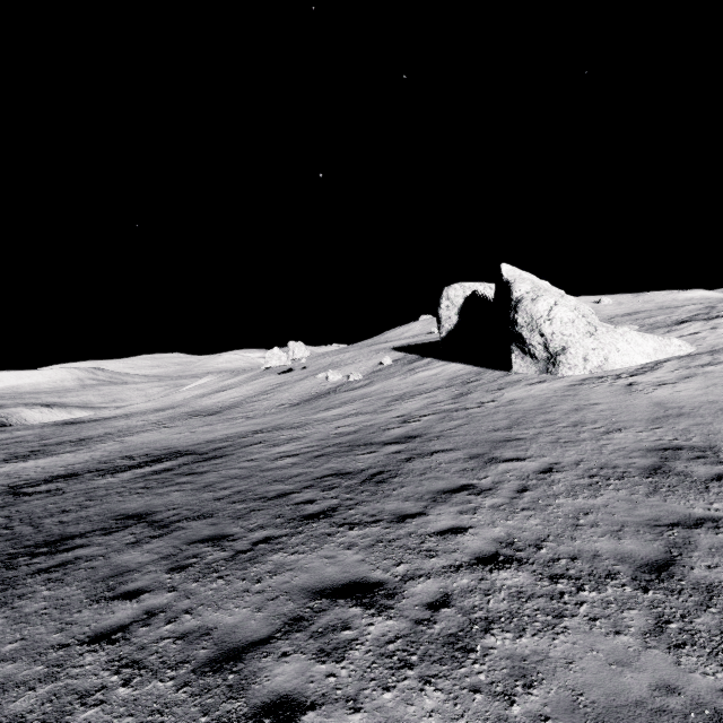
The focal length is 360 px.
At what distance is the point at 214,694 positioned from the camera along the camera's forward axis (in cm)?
395

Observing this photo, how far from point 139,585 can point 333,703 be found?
469 cm

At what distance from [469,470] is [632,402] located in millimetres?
8564

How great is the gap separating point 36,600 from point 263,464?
8180 millimetres

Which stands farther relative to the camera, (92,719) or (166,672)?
(166,672)

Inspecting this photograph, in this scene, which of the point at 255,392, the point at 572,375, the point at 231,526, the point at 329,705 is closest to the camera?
the point at 329,705

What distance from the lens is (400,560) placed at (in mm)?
6066

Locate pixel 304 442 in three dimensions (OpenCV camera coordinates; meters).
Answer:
(-2.76, 3.91, 17.52)

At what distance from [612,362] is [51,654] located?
2301cm

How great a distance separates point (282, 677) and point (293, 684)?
0.56ft

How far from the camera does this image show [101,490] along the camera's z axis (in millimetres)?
15062

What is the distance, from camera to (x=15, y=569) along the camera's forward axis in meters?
8.05

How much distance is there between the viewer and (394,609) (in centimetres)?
495

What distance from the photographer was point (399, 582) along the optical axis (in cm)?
551

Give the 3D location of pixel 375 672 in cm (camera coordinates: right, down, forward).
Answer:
(16, 344, 399)

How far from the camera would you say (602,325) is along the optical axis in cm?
2095

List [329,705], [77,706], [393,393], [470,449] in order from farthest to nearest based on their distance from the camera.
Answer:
[393,393], [470,449], [77,706], [329,705]

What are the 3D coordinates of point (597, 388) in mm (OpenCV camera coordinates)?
(10761, 1213, 16516)

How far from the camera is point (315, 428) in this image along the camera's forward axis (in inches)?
813

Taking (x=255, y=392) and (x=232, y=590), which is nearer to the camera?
(x=232, y=590)

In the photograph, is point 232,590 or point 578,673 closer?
point 578,673

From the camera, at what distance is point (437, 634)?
442 centimetres

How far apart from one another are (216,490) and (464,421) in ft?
32.4
